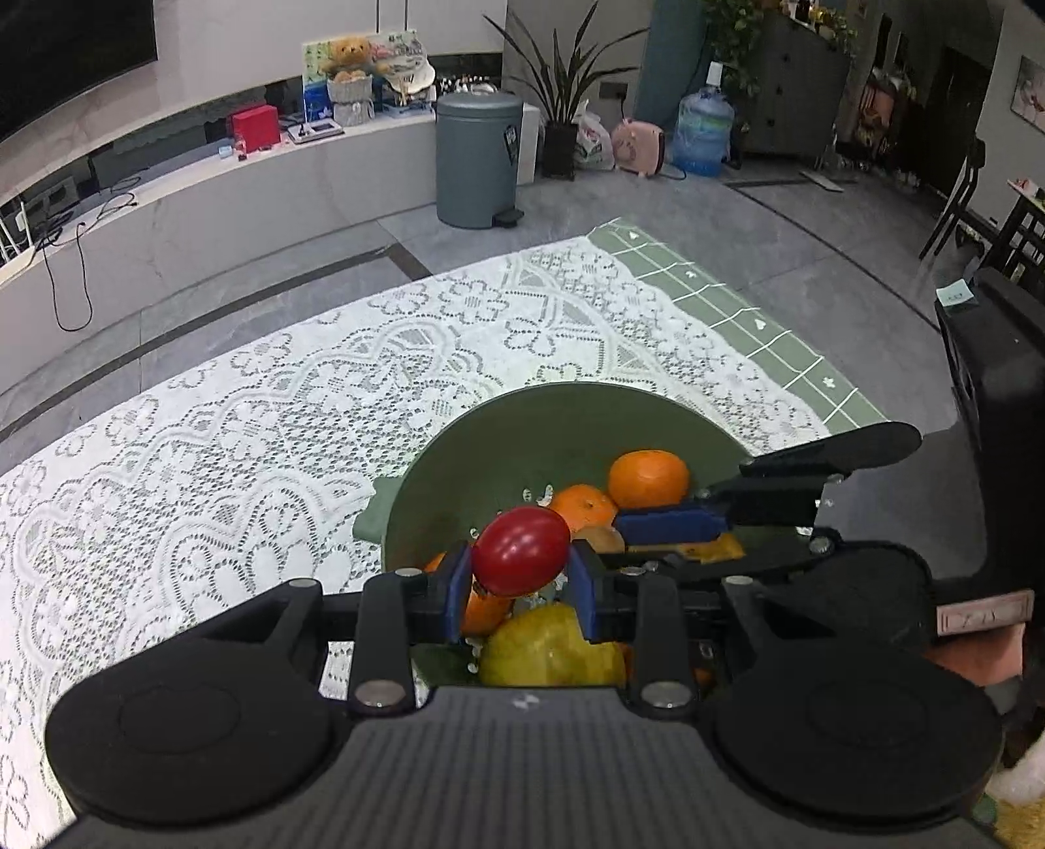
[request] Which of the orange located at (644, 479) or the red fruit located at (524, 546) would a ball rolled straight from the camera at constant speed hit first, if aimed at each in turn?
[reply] The red fruit.
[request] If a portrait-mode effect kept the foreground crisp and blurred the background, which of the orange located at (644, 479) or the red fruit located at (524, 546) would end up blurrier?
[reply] The orange.
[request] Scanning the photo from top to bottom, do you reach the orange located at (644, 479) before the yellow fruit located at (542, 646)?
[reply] Yes.
